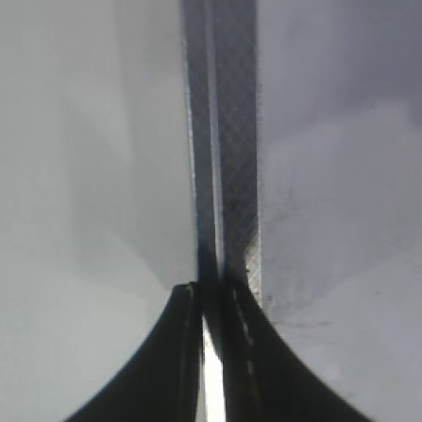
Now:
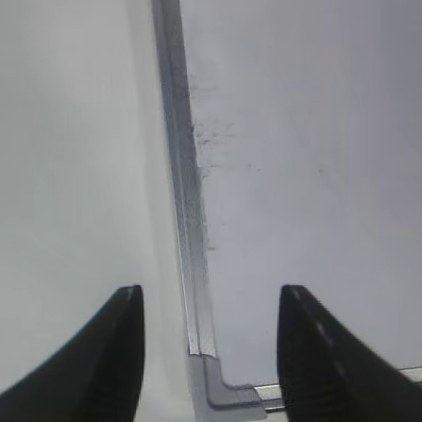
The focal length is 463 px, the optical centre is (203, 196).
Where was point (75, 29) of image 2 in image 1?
[34, 168]
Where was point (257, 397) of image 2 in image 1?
out of view
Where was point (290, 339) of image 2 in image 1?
on the gripper
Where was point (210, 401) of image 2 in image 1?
out of view
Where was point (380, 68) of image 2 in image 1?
out of view
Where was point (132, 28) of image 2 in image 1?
[153, 170]
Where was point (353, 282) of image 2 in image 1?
out of view
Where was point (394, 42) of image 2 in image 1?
out of view
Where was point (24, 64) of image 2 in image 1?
out of view
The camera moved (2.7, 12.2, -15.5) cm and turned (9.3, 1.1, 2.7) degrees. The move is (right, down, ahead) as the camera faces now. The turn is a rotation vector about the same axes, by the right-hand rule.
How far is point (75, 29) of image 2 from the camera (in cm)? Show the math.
Same point in image 1: (34, 168)
Lens distortion: small
Corrected for the turn = (34, 168) rotated by (-9.3, -1.1, -2.7) degrees = (24, 252)
Shift in y = 252 - 29 = 223 px
Pixels from centre = 252 - 196 = 56 px
Depth = (focal length * move down - pixels from centre * move ahead) / shift = (463 * 12.2 - 56 * (-15.5)) / 223 = (5648.6 - (-868)) / 223 = 6516.6 / 223 = 29.2 cm
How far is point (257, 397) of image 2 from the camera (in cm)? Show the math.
Same point in image 1: out of view, so can't triangulate
Depth: about 32.7 cm
